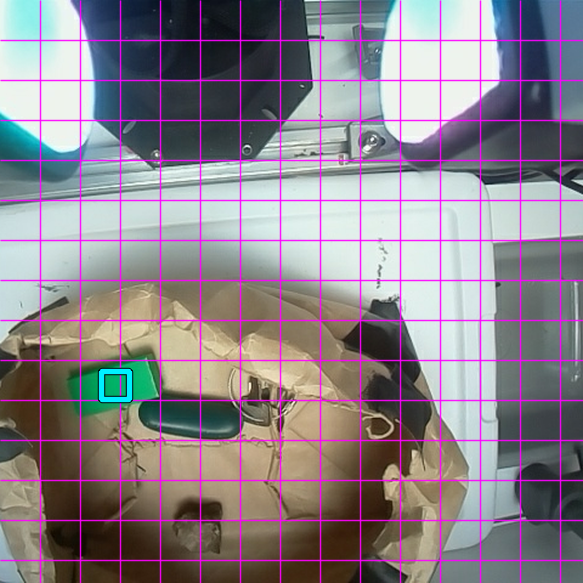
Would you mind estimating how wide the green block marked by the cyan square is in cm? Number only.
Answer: 3.2
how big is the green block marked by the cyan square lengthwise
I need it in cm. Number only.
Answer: 6.4
